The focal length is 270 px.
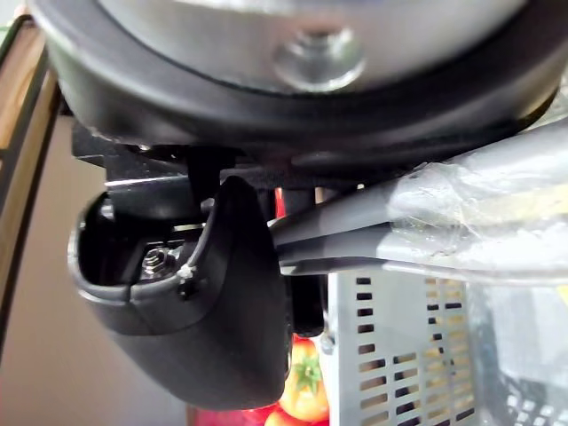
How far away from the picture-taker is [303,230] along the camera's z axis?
8.5cm

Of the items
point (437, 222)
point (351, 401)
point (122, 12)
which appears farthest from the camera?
point (351, 401)

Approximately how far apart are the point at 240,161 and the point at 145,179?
0.074 ft

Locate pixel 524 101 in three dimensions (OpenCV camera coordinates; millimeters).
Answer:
(46, -22, 51)

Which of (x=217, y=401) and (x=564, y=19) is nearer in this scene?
(x=564, y=19)

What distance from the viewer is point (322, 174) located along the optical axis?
0.071 m

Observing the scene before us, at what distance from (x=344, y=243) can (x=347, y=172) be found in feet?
0.071

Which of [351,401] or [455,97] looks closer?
[455,97]

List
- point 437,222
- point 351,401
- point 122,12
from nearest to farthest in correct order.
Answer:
1. point 122,12
2. point 437,222
3. point 351,401

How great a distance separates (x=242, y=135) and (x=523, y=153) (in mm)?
54

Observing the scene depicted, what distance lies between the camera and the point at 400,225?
67 mm

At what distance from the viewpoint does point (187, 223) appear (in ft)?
0.217

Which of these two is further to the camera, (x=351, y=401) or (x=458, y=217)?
(x=351, y=401)

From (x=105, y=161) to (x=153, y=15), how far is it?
3.6cm

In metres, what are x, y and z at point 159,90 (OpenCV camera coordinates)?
(-0.022, -0.022, 0.046)

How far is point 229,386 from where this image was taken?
0.230ft

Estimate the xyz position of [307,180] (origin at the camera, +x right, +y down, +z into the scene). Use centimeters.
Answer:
(0.5, -1.0, 7.6)

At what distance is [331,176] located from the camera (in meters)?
0.071

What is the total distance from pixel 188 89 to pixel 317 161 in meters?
0.030

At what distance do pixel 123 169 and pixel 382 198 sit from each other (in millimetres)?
62

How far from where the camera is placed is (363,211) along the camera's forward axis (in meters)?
0.070

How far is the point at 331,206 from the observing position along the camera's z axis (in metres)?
0.077

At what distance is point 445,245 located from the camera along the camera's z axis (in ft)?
0.200
